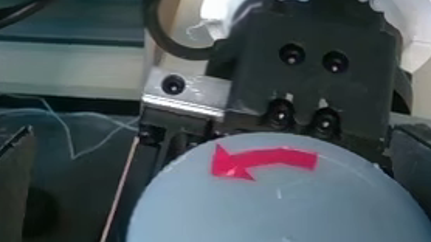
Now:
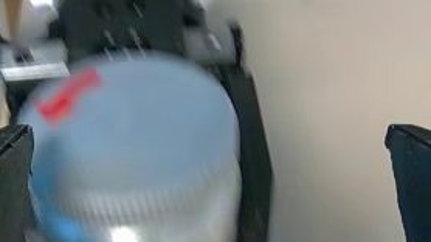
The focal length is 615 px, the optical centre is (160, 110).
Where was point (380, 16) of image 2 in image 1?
out of view
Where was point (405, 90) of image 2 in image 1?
out of view
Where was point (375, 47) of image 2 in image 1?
out of view
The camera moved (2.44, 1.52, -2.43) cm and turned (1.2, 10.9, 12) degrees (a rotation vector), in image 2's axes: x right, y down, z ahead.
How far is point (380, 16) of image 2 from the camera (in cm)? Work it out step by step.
In image 1: out of view, so can't triangulate
Depth by eye: about 45.7 cm
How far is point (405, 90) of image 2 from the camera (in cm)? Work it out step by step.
In image 1: out of view, so can't triangulate
Depth by eye: about 39.4 cm
